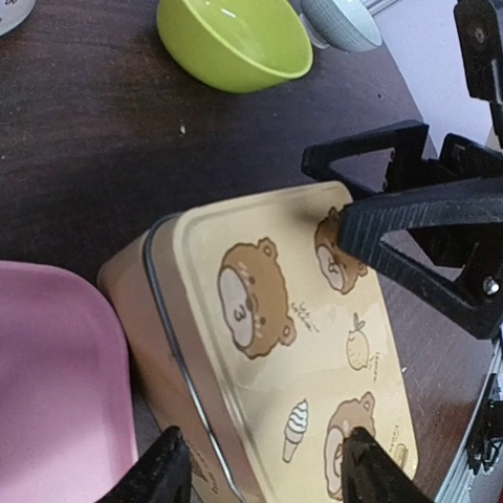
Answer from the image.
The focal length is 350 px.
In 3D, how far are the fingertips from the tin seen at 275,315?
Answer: 44 mm
